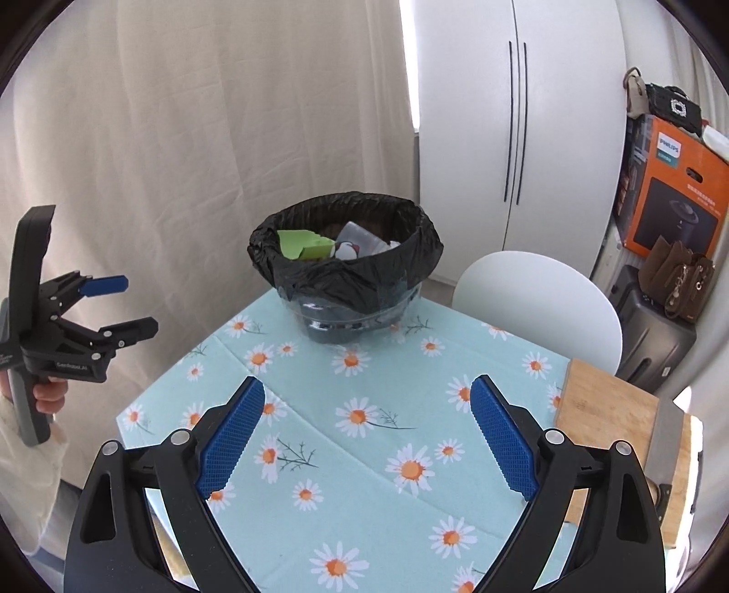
estimated depth of the spot at (476, 253) (cm) = 143.2
sensor-to-spot at (340, 278) distance (cm) = 32.1
the spot at (471, 249) camera distance (cm) = 144.1
camera proximity the spot at (468, 78) vs the spot at (253, 206) = spot at (253, 206)
range to the spot at (321, 253) (cm) = 44.7
